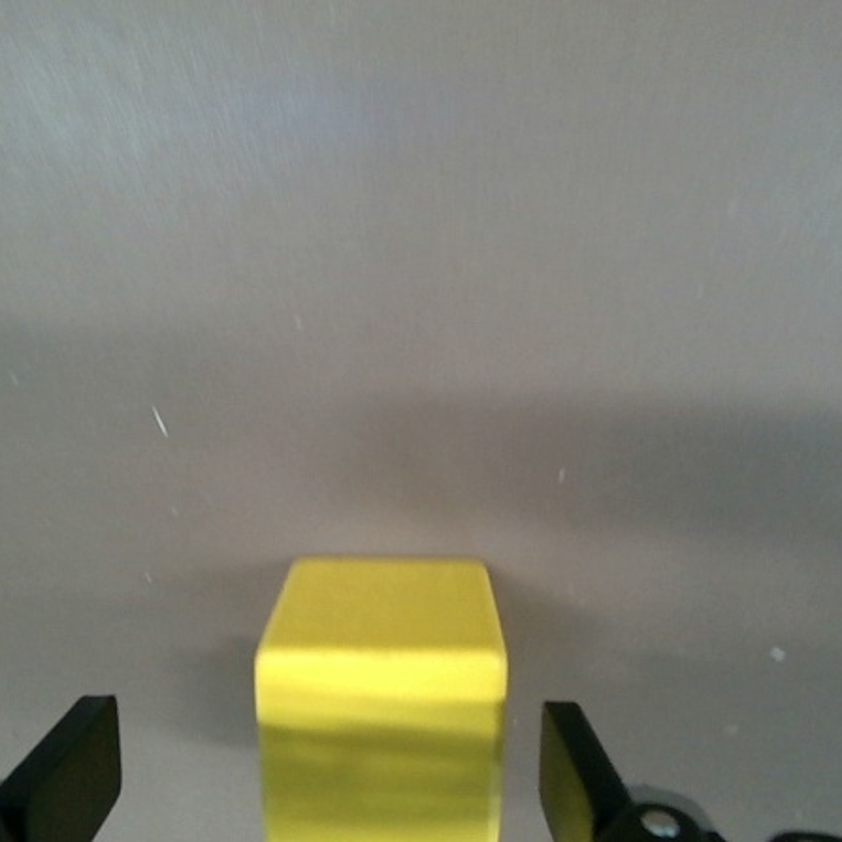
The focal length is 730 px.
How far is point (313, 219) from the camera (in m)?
0.169
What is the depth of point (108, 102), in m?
0.166
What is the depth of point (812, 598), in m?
0.182
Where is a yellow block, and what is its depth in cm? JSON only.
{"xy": [383, 650], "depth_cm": 14.7}
